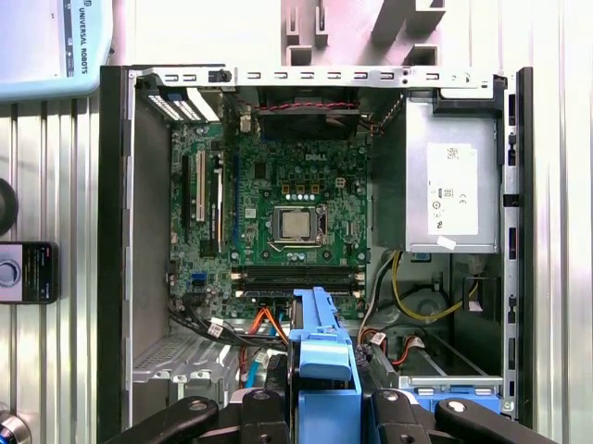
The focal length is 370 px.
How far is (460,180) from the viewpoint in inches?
12.26

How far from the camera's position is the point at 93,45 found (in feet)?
1.422

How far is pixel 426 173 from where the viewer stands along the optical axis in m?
0.313

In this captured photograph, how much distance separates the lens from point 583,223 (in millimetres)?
462

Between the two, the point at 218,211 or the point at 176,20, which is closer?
the point at 218,211

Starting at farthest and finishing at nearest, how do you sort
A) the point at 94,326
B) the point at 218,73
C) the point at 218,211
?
the point at 94,326, the point at 218,211, the point at 218,73

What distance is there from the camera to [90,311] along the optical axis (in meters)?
0.471

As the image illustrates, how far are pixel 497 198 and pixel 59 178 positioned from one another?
1.663 ft

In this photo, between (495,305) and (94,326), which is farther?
(94,326)

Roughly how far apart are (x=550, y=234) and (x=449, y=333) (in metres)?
0.184

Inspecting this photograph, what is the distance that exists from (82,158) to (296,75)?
32.9 cm

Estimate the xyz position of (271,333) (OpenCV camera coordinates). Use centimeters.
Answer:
(-2.8, 12.2, 41.5)

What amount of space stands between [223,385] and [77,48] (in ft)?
1.386

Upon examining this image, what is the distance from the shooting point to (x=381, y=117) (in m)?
0.383

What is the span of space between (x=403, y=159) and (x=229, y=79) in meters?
0.164

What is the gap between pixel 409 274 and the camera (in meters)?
0.460

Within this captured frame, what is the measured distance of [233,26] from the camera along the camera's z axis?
1.541 feet

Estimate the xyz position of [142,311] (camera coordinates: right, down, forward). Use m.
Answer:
(-0.154, 0.085, 0.364)

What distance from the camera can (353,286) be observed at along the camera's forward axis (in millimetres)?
441

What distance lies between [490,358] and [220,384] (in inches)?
9.57

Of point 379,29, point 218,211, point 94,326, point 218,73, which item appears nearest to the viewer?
point 218,73

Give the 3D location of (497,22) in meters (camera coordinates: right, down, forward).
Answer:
(0.259, -0.263, 0.468)
